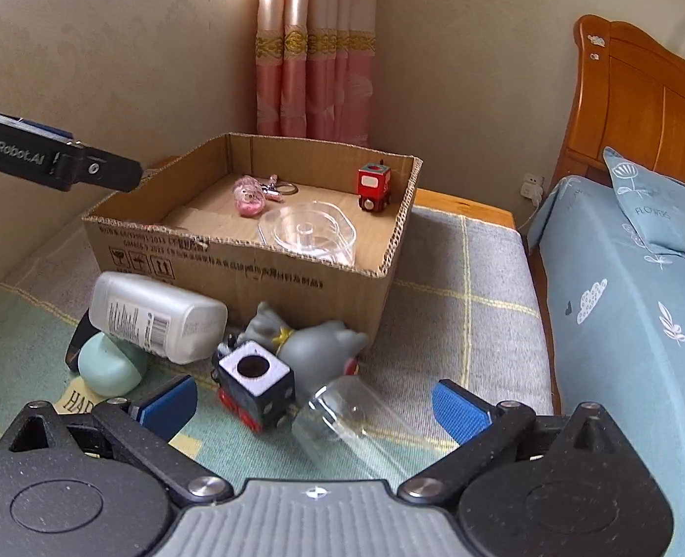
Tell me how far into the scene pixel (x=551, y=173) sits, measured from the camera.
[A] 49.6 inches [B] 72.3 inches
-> A
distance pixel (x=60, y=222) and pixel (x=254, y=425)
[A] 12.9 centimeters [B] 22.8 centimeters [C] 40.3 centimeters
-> C
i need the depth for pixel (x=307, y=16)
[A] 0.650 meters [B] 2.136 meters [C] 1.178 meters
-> A
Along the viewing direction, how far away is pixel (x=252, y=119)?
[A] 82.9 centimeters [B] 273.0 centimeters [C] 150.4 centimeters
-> A
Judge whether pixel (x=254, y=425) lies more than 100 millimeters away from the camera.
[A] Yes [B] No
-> A
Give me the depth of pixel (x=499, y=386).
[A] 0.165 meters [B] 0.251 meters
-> B
